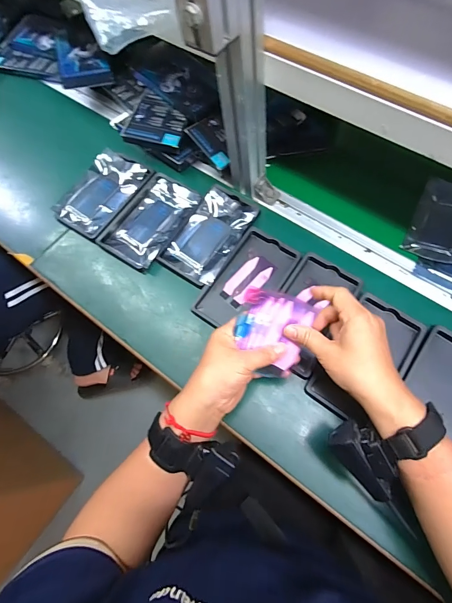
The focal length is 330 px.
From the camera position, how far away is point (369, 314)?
12.79 inches

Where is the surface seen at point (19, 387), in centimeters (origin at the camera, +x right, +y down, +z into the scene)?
(-66.3, 26.8, 115.4)

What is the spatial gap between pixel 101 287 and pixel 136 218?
12.1 cm

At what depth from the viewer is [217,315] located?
473 mm

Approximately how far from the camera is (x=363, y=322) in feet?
1.055

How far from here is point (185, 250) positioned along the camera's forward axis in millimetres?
511

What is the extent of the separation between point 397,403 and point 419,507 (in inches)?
3.92

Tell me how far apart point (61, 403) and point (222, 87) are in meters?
1.091

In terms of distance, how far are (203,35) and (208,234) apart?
26.3cm

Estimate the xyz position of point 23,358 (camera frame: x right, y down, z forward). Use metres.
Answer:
(-0.720, 0.192, 1.271)

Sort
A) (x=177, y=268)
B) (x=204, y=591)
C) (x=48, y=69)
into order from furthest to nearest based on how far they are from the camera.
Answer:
(x=48, y=69)
(x=177, y=268)
(x=204, y=591)

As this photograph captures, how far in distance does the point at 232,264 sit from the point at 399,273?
0.246m

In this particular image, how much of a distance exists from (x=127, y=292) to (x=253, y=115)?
301mm

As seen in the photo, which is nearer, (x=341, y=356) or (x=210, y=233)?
(x=341, y=356)

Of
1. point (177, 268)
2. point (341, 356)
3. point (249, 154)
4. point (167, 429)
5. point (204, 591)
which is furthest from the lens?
point (177, 268)

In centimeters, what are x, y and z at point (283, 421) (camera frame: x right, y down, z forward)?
(7.4, 14.7, 42.4)

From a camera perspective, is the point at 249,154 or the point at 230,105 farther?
the point at 249,154

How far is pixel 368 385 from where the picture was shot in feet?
1.004

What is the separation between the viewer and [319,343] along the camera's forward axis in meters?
0.341

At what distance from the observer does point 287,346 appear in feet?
1.242

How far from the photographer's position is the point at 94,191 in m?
0.558

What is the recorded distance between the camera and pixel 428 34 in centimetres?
35.0

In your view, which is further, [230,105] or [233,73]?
[230,105]
